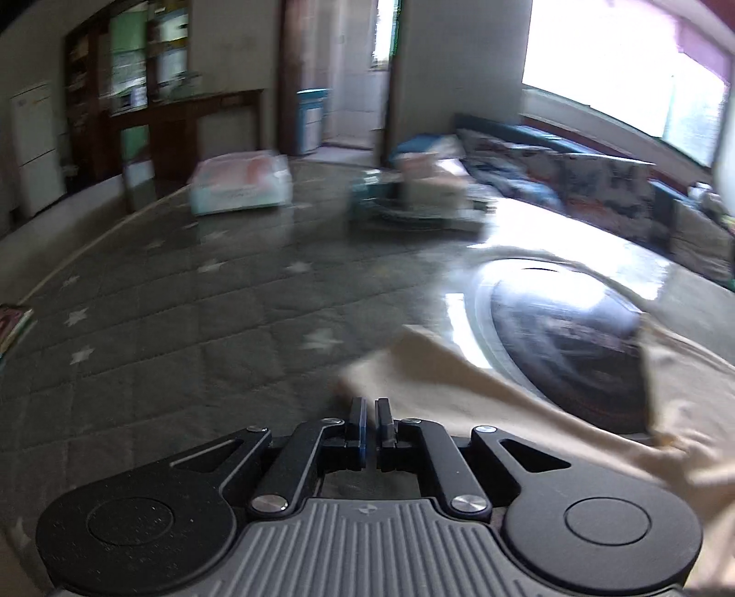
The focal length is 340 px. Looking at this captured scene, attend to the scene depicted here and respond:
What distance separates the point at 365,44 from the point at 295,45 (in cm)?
216.8

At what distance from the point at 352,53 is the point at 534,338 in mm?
4556

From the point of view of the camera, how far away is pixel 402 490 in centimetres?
16.4

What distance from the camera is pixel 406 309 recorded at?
28.0 cm

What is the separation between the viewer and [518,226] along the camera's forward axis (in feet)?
1.480

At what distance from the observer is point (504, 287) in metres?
0.324

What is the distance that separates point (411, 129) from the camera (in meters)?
1.886

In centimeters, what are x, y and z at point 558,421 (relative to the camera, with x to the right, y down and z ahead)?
(12.5, 6.4, 19.4)

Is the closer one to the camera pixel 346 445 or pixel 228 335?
pixel 346 445

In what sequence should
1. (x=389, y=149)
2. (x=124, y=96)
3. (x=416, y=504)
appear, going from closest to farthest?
(x=416, y=504) → (x=389, y=149) → (x=124, y=96)

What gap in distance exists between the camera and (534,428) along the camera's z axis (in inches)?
7.53

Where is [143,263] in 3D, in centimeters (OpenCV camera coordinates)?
(-24.2, -6.4, 30.8)

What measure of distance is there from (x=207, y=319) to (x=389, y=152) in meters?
2.109

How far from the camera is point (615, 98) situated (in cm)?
177.3

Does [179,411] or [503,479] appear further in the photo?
[179,411]

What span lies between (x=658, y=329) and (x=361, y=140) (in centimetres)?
407.5

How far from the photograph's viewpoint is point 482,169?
1.587 metres

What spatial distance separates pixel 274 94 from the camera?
1963 mm

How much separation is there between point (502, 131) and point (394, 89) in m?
0.710

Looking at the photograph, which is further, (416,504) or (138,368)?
(138,368)

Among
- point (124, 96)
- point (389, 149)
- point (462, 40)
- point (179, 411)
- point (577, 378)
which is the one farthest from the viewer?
point (124, 96)

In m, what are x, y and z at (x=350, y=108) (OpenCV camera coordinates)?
(-0.221, -2.694, 3.694)

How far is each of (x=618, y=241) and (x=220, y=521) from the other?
0.671 meters
